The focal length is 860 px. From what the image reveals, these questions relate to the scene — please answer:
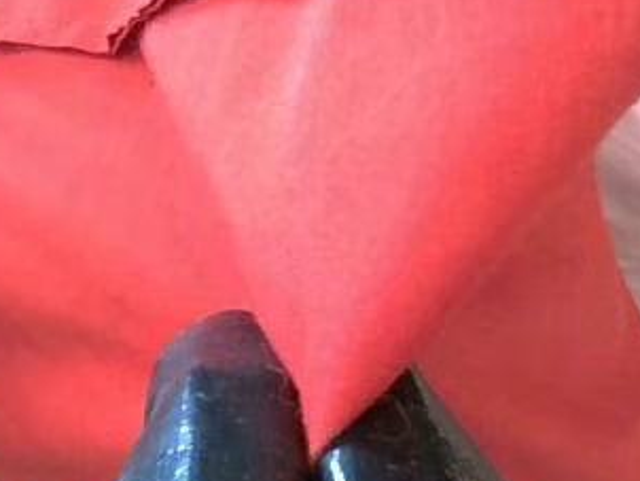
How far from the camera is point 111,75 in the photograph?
0.14 m

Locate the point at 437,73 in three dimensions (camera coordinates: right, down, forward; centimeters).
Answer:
(0.9, -1.3, 7.1)

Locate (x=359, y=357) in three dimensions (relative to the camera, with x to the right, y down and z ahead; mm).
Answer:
(3, 9, 66)

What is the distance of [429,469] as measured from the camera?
0.197ft

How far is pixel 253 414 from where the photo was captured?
0.06m

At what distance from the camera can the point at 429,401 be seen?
0.214ft

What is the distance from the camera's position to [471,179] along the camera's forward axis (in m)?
0.07

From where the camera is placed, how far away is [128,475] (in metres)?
0.06

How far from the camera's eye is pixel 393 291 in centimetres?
6.7

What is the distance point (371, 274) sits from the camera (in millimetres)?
67

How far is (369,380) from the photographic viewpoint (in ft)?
0.21

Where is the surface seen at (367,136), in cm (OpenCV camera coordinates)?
(0.4, -0.8, 7.2)
